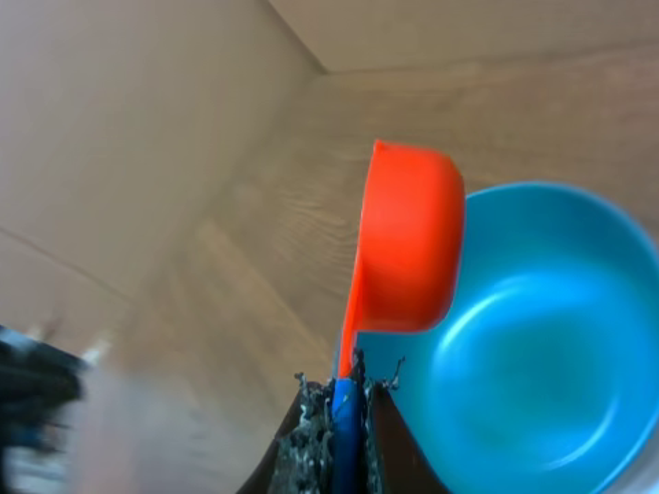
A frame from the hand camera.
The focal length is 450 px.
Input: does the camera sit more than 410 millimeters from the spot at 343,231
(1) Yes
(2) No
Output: (1)
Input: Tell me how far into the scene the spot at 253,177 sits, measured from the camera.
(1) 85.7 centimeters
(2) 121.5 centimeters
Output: (1)
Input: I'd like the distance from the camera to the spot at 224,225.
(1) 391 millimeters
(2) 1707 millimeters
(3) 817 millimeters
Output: (3)
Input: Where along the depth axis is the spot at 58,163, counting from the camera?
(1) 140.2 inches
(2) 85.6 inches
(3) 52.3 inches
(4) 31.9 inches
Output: (4)
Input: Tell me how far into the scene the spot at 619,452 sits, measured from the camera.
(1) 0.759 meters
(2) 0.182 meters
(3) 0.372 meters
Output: (2)
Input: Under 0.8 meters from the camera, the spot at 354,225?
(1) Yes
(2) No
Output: (1)
